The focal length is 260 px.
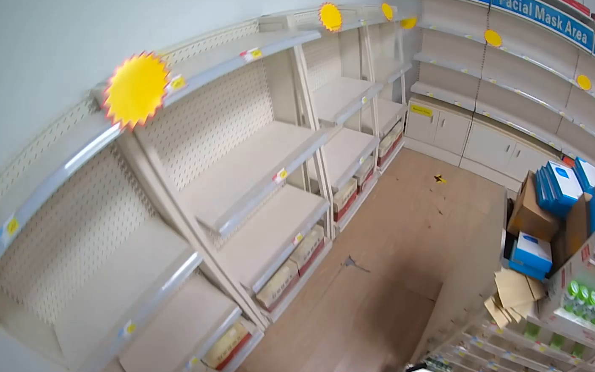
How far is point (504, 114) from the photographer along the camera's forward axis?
1.779 metres

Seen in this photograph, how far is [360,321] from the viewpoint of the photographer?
4.323 feet

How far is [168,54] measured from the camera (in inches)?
26.53

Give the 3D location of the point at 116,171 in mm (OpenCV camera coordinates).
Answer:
(-557, -55, 664)

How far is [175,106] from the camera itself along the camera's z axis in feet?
2.548

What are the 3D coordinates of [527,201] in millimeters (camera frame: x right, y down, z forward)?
(733, 28, 584)

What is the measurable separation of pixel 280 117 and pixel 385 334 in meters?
1.305

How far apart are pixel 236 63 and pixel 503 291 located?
0.894 metres

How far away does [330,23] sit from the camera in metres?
0.836

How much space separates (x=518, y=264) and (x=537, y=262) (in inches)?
2.59

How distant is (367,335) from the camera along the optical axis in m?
1.263

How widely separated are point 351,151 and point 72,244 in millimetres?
1655

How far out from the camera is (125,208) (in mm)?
720

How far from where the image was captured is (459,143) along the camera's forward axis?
219.7cm

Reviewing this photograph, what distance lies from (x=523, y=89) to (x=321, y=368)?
2.585 metres

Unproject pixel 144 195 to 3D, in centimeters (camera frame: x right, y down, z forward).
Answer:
(-51.9, 2.2, 77.5)

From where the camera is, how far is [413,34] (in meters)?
1.866

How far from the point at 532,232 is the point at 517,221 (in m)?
0.082
